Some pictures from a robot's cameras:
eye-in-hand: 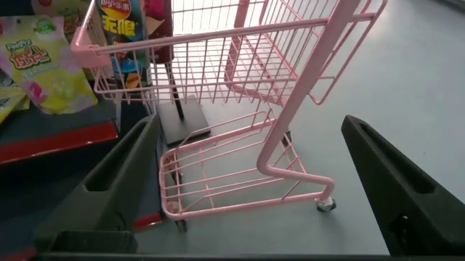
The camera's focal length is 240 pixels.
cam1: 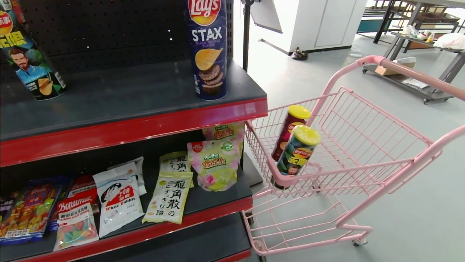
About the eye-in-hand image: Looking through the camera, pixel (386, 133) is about 1218 millimetres away.
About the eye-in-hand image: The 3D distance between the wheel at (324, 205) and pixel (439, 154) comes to 695 millimetres.
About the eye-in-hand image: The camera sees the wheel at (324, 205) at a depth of 911 millimetres.
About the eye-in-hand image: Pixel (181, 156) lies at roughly 1062 millimetres from the camera.
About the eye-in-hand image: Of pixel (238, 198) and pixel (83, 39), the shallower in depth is pixel (83, 39).
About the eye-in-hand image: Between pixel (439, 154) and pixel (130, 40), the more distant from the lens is pixel (439, 154).
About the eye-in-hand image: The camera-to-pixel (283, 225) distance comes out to 922 millimetres.
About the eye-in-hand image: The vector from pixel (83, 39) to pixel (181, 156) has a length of 745 millimetres.
